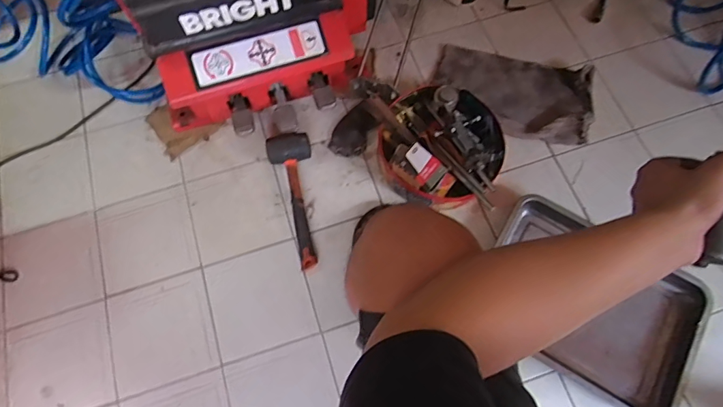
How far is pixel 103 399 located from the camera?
2.682 feet

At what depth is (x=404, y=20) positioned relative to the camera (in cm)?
113.8

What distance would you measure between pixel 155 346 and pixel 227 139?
0.455m

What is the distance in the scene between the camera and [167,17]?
68.9cm

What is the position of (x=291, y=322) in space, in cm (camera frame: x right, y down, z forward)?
(-14.0, 23.4, 88.0)

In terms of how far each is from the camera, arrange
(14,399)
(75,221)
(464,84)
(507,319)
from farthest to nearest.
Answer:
(464,84) > (75,221) > (14,399) > (507,319)

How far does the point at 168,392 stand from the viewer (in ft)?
2.695

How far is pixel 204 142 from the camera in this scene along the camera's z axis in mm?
997

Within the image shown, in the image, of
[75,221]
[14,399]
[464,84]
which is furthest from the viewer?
[464,84]

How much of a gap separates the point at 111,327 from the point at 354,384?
757mm

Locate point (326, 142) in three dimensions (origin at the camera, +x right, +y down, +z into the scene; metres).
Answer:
(-0.079, -0.138, 0.999)

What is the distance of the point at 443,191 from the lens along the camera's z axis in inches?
37.28

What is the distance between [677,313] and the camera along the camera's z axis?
34.52 inches

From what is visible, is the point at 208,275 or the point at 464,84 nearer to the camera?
the point at 208,275

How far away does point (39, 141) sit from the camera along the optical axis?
3.337ft

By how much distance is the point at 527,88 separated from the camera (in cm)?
105.2

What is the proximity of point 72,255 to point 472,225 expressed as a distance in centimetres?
83.9

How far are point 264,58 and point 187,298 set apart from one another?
497 millimetres

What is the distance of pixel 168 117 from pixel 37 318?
1.595 feet

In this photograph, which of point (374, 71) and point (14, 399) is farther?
point (374, 71)

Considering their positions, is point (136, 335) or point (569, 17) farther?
point (569, 17)

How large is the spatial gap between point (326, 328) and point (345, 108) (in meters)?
0.497

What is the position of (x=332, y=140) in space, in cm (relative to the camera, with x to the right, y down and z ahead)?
(-6.6, -14.4, 101.0)
